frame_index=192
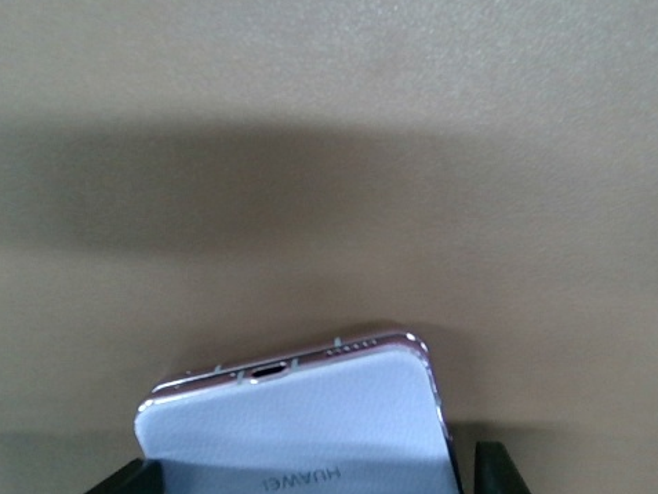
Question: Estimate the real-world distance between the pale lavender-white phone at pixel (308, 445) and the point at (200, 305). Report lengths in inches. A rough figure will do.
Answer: 2

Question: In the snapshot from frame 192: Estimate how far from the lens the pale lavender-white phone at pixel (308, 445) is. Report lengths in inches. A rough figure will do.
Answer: 5

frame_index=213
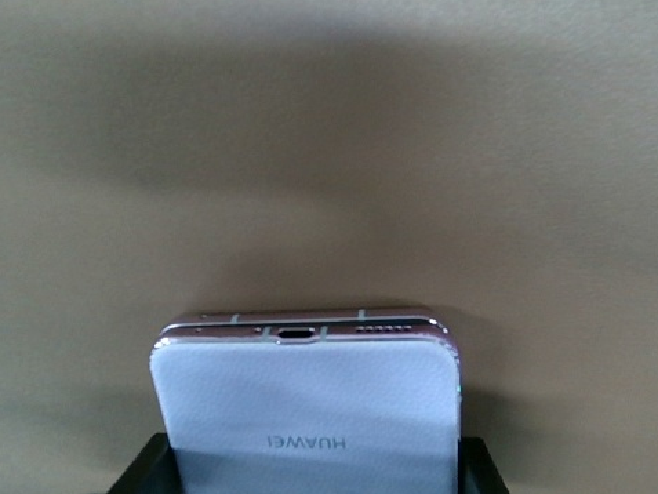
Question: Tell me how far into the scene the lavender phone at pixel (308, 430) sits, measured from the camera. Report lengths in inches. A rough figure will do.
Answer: 5

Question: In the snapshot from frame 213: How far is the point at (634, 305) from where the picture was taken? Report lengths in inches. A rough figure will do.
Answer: 5

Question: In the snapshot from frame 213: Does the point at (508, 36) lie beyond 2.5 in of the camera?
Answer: yes

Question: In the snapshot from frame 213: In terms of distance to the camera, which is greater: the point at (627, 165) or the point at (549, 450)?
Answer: point at (549, 450)

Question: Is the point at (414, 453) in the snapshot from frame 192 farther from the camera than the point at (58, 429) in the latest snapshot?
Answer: no

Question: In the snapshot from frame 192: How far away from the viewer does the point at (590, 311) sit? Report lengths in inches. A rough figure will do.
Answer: 6

